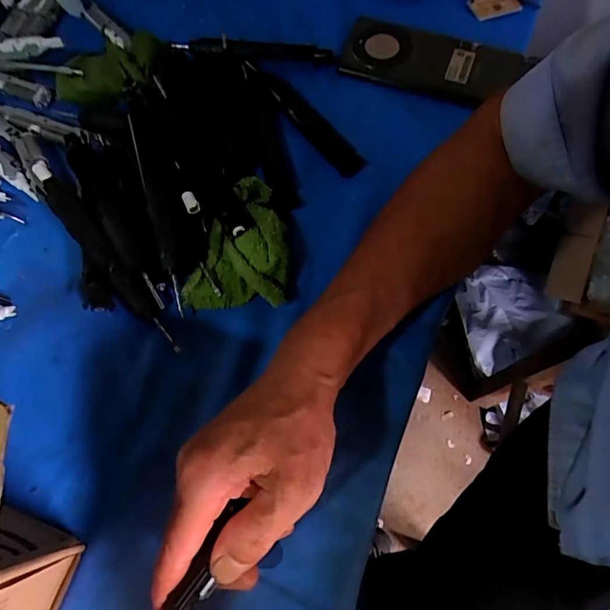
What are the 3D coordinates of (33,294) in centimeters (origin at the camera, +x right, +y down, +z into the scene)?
(-21.8, -0.9, 34.3)

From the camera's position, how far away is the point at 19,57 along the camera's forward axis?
0.394m

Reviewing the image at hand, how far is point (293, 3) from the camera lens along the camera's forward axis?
0.451 metres

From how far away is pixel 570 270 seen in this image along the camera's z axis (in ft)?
2.644

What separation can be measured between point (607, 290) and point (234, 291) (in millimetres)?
878

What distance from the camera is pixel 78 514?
11.11 inches

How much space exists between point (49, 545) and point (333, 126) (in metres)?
0.376

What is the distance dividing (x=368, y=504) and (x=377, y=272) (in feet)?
0.505

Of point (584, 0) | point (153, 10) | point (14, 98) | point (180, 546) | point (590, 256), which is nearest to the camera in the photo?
point (180, 546)

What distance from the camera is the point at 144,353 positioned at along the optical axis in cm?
31.6

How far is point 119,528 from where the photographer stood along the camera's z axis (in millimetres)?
278

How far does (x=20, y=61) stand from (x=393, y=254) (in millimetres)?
394

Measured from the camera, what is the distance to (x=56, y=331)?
0.330 metres

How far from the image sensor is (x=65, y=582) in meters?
0.267

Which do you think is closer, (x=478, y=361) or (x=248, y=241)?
(x=248, y=241)

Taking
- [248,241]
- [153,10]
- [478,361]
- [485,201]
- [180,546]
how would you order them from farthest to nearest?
[478,361] > [153,10] > [248,241] > [485,201] > [180,546]

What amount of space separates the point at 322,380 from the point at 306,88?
0.289m

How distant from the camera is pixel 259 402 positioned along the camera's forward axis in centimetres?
24.7

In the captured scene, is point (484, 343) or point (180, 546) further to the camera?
point (484, 343)

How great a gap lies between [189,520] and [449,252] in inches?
9.04

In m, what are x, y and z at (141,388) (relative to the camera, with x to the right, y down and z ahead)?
(-0.119, 0.061, 0.310)

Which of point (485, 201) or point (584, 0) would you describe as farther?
point (584, 0)

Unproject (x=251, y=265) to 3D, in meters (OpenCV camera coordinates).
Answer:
(-0.039, -0.029, 0.315)
